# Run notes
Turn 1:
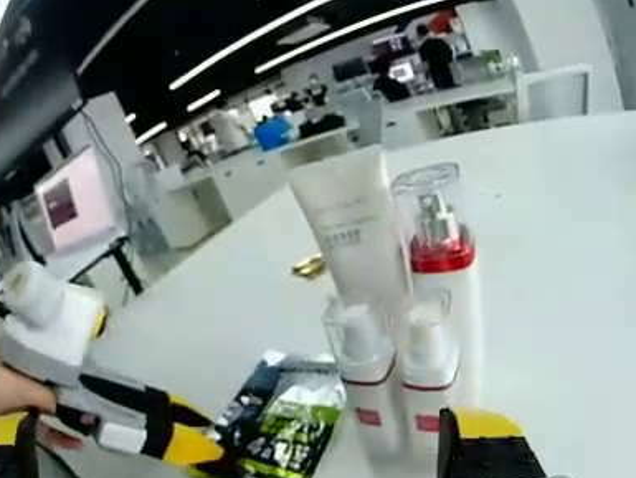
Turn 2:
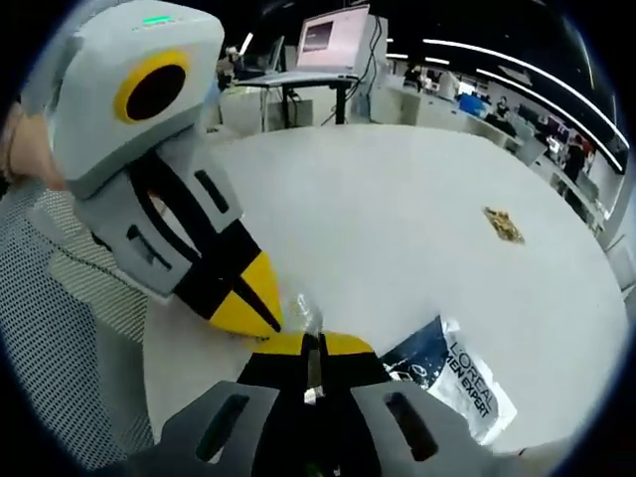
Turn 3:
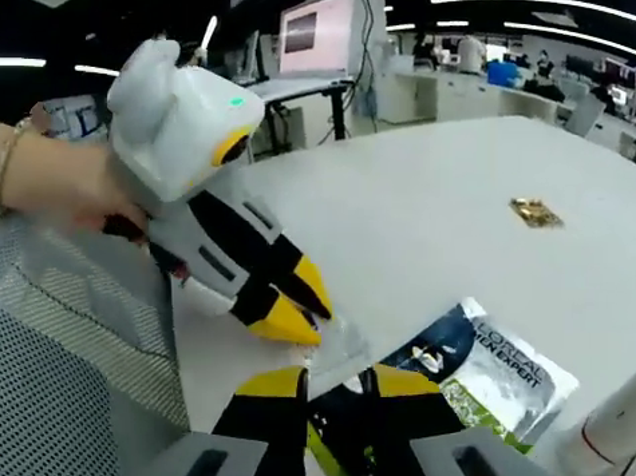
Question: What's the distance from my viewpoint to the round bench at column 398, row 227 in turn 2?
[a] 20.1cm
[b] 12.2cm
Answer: a

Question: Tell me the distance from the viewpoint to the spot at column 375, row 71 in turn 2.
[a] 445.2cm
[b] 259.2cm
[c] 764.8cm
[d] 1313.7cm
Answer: b

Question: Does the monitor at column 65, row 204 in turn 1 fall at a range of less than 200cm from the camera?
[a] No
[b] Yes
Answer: b

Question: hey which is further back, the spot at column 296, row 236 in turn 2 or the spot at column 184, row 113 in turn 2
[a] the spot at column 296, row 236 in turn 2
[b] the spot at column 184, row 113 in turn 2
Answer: a

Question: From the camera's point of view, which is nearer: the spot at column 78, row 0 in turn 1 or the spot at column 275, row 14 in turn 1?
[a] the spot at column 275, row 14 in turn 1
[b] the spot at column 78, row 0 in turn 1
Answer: b

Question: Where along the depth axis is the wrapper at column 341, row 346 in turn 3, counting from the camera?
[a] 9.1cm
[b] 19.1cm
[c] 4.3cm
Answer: b

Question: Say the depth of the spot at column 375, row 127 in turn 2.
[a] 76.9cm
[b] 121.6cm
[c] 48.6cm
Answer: c

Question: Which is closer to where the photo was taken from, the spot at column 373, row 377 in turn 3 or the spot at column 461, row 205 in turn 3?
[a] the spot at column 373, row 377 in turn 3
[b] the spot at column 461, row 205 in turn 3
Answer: a

